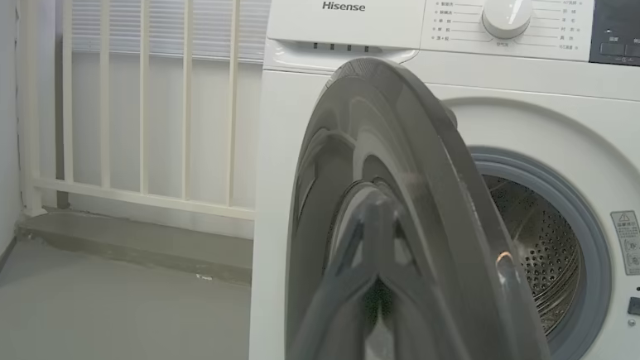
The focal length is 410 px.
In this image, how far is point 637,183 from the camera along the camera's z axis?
0.39m

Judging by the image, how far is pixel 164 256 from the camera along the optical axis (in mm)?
1410

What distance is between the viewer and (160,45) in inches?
49.44

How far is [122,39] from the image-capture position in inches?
50.82

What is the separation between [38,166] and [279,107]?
1.28 meters

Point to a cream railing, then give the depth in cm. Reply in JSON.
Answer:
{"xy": [144, 93], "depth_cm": 130.2}

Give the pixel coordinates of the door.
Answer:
[409,200]

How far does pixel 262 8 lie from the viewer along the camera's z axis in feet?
3.69

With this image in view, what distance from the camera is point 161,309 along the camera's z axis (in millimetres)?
1210

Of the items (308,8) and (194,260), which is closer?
(308,8)

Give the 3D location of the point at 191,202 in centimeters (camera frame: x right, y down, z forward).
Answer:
(-39.6, 6.7, 136.6)

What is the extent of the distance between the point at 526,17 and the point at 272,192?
0.37 metres

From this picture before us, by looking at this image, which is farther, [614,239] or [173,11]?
[173,11]

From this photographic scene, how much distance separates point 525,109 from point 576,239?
17.3cm

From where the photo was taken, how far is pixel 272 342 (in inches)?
22.76

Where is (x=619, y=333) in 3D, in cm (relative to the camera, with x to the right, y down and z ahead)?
(35.1, 18.6, 43.5)

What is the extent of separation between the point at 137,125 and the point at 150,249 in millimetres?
401

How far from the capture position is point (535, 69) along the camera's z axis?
15.86 inches
